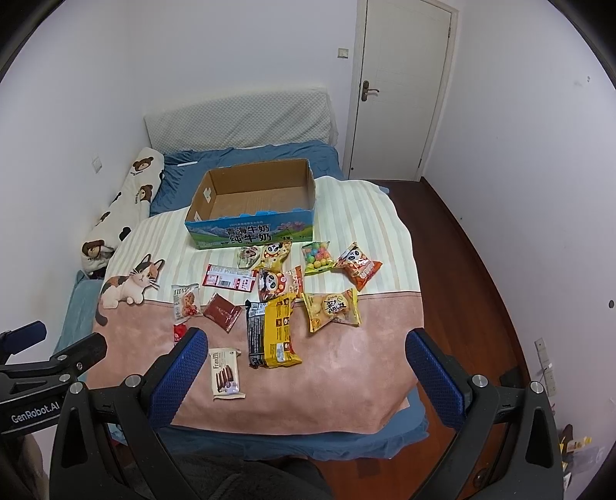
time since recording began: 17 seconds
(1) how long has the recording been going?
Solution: 17 seconds
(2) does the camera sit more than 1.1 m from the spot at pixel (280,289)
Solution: No
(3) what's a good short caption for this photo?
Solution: snack packs and an open box on a bed
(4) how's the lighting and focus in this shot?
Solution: it's evenly lit indoors and mostly clear, with dark curved corners from the wide lens.
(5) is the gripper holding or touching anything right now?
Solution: no, the jaws are open and don't seem to be holding anything.
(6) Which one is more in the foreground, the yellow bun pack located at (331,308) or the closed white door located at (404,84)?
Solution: The yellow bun pack
